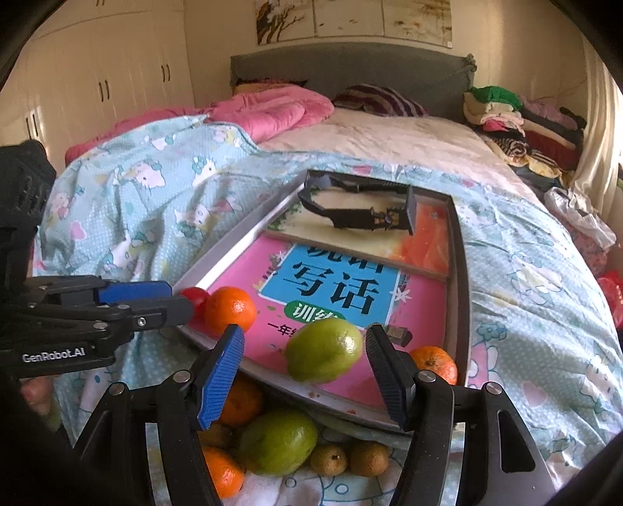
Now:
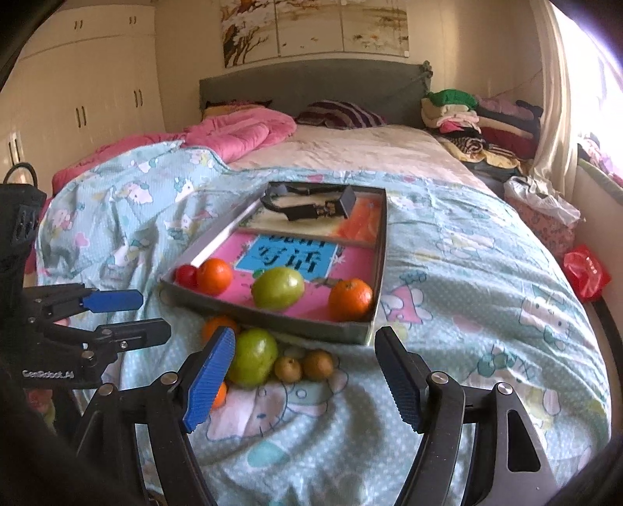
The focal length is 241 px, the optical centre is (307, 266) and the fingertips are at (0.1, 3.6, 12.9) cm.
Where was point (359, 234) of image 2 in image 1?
[427, 259]
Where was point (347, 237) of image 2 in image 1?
[413, 263]
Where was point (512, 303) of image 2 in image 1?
[579, 368]
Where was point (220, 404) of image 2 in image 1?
[235, 490]
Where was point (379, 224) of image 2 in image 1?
[450, 246]
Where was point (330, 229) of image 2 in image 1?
[390, 248]
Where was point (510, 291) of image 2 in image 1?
[579, 353]
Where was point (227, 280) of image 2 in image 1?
[249, 321]
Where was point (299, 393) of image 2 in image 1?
[338, 488]
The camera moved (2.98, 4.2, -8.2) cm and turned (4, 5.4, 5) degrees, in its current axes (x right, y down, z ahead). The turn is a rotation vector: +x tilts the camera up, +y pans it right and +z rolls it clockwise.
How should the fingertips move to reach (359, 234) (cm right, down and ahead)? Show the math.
In image 1: (427, 259)
Lens distortion: too large to triangulate
Depth ≈ 31.4 cm
Right of the camera ≈ 6.9 cm
Down from the camera ≈ -4.3 cm
From the fingertips = (right, down, depth) − fingertips = (6.9, -4.3, 31.4) − (0.1, 3.6, 12.9) = (6.8, -7.9, 18.5) cm
Between the fingers? no
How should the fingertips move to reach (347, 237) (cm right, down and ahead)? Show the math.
In image 1: (413, 263)
Lens distortion: too large to triangulate
Depth ≈ 30.8 cm
Right of the camera = (x − centre x) × depth / focal length = (347 − 307) × 30.8 / 241 = 5.1 cm
Down from the camera = (y − centre y) × depth / focal length = (237 − 266) × 30.8 / 241 = -3.7 cm
From the fingertips = (right, down, depth) − fingertips = (5.1, -3.7, 30.8) − (0.1, 3.6, 12.9) = (5.0, -7.3, 17.9) cm
Between the fingers? no
